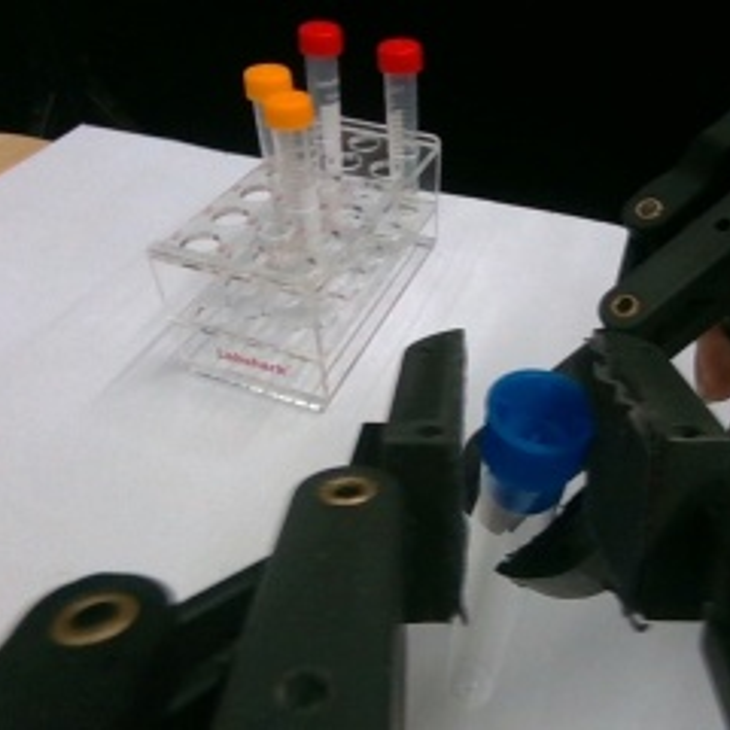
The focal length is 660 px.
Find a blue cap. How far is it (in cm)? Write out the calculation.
Position in the image: (539, 430)
Edge pixels: (536, 372), (536, 512)
Span in the image = 512 - 372 = 140 px
Real span ~ 2.2 cm
Distance from the camera = focal length * real span / span in the image = 660 * 2.2 / 140 = 10.4 cm
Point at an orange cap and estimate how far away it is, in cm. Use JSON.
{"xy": [287, 107], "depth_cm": 28.5}
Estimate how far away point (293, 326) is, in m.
0.345
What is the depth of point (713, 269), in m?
0.122
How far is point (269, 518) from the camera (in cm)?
27.4
